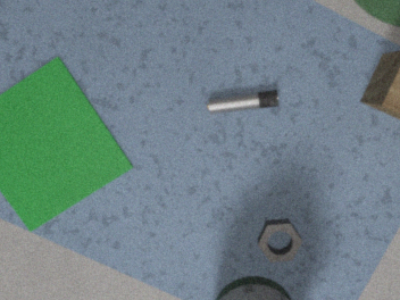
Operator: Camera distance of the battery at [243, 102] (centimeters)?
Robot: roughly 31.6 centimetres
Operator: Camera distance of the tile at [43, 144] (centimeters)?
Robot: roughly 33.7 centimetres
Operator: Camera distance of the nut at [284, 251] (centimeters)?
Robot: roughly 32.9 centimetres
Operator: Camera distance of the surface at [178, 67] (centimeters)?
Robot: roughly 32.7 centimetres
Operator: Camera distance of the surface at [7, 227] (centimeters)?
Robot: roughly 35.0 centimetres
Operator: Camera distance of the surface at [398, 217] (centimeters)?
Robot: roughly 32.8 centimetres
